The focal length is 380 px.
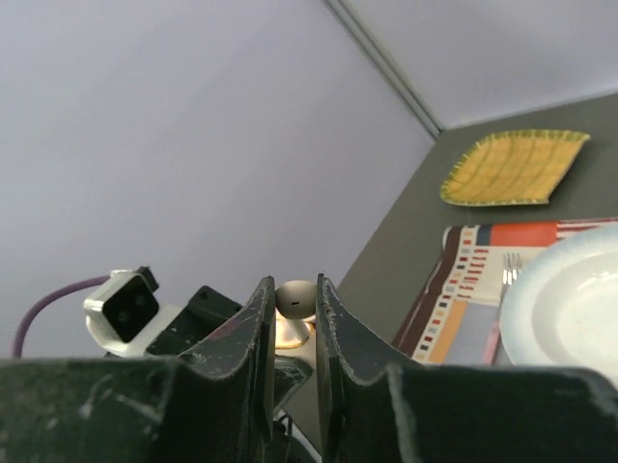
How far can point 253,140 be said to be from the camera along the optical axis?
752mm

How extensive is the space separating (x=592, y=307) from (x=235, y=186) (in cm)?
58.9

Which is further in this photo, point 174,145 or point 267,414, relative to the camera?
point 174,145

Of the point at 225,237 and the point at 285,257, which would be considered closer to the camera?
the point at 225,237

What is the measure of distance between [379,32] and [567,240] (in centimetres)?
60.3

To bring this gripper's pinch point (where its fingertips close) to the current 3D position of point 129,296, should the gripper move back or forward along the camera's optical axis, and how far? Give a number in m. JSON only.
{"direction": "forward", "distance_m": 0.136}

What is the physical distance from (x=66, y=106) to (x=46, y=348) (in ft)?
1.319

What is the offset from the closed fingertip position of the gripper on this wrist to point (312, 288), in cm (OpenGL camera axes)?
(0.5, -0.1, 0.2)

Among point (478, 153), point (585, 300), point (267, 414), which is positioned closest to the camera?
point (267, 414)

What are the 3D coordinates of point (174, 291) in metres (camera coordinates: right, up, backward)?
(-0.251, -0.107, -0.704)

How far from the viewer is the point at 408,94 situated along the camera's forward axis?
0.893m

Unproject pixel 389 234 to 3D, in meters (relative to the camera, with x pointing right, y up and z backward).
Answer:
(0.167, -0.001, -0.784)

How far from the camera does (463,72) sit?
766 millimetres

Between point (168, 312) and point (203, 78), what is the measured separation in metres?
0.536

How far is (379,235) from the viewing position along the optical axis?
0.809 meters

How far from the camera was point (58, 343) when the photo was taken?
0.631m

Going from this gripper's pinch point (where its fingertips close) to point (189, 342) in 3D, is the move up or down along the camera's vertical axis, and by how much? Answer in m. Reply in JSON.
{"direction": "down", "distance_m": 0.061}

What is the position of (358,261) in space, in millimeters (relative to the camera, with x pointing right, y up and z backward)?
(106, -58, -804)

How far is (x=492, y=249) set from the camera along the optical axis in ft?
1.812

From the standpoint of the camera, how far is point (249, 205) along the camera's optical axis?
2.485ft

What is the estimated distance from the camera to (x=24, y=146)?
1.929 ft

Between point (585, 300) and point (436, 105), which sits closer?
point (585, 300)

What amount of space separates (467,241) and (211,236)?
457 millimetres

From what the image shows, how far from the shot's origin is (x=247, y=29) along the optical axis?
0.733 metres

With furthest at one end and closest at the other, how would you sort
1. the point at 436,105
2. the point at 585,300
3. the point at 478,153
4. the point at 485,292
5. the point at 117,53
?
the point at 436,105
the point at 478,153
the point at 117,53
the point at 485,292
the point at 585,300

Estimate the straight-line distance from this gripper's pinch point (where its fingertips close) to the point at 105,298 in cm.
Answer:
18.8

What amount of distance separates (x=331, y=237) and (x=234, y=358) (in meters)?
0.771
